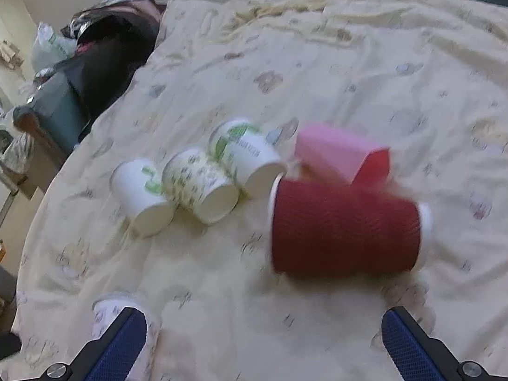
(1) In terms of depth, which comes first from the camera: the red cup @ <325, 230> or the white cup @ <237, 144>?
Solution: Looks like the red cup.
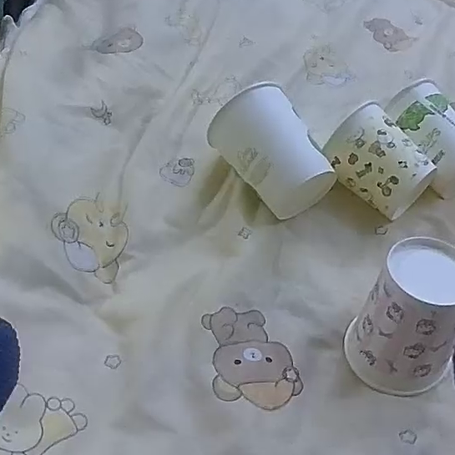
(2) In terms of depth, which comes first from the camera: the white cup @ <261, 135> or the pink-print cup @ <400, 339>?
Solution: Looks like the pink-print cup.
